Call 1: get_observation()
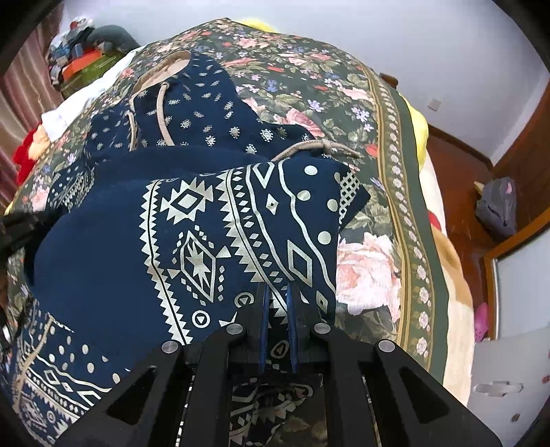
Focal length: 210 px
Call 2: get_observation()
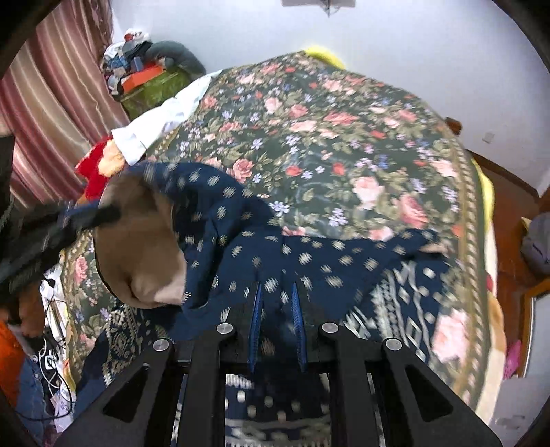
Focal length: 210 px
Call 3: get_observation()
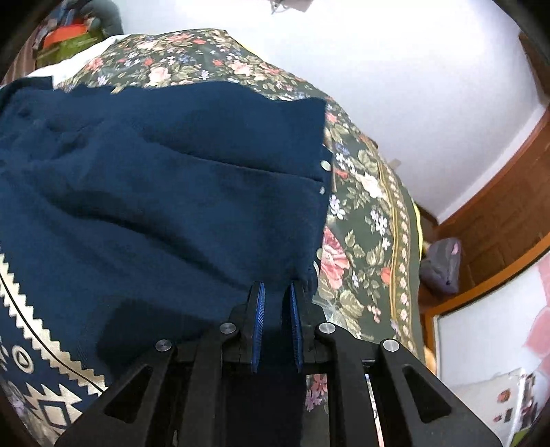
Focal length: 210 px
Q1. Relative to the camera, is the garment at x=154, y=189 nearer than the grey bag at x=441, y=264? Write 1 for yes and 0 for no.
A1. 1

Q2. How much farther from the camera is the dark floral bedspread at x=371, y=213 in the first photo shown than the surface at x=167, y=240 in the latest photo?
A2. 38 mm

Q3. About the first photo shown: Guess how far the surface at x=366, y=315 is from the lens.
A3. 115 mm

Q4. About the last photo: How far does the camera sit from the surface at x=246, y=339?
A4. 71 mm

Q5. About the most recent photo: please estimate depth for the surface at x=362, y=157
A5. 286 mm

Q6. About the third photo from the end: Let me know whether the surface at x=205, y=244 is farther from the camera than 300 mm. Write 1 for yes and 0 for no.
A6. 0

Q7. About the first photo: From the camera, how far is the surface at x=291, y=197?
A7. 130 mm

